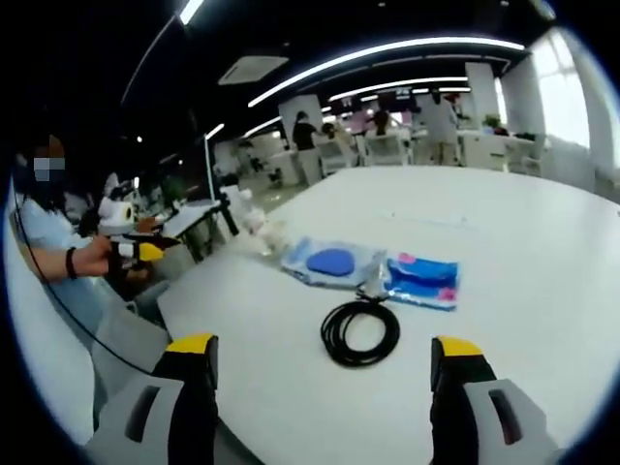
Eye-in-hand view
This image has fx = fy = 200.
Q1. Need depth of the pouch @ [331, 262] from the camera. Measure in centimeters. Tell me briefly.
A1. The pouch @ [331, 262] appears at a camera distance of 41.7 cm.

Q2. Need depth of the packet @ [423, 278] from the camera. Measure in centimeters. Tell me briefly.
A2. The packet @ [423, 278] appears at a camera distance of 30.2 cm.

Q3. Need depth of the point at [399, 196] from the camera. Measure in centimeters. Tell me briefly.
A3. The point at [399, 196] appears at a camera distance of 64.6 cm.

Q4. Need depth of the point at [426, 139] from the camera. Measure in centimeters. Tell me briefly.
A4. The point at [426, 139] appears at a camera distance of 232.0 cm.

